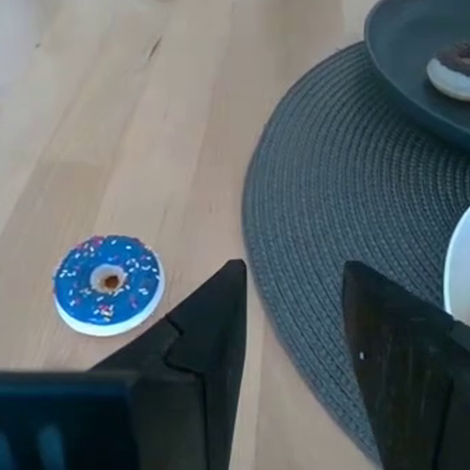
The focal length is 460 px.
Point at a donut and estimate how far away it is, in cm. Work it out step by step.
Location: (108, 275)
Edges: (55, 285), (163, 285)
Apparent span = 163 − 55 = 108 px
Physical span ≈ 4.7 cm
Depth = focal length × physical span / apparent span = 460 × 4.7 / 108 = 20.0 cm
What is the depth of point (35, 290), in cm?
21.3
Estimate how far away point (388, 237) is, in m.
0.237
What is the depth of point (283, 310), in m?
0.210
